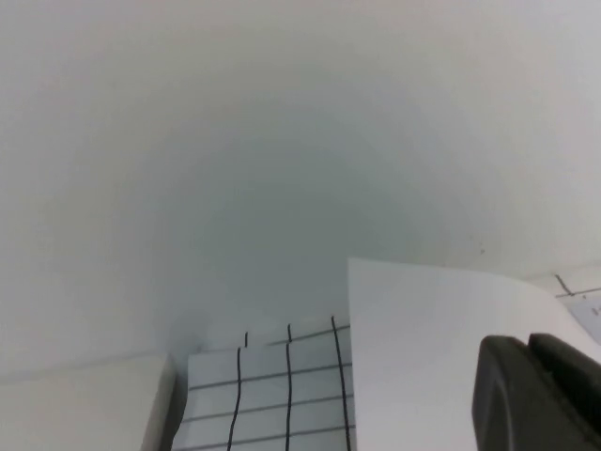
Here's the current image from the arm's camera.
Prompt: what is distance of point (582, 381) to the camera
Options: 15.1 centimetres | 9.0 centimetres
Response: 9.0 centimetres

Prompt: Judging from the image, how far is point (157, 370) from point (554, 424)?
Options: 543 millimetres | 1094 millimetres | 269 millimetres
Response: 543 millimetres

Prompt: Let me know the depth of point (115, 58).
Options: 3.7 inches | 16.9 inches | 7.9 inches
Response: 16.9 inches

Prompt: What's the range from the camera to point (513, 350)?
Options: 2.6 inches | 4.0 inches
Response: 4.0 inches

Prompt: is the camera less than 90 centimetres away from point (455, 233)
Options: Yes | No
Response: Yes

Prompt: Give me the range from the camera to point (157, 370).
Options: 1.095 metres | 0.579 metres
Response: 0.579 metres

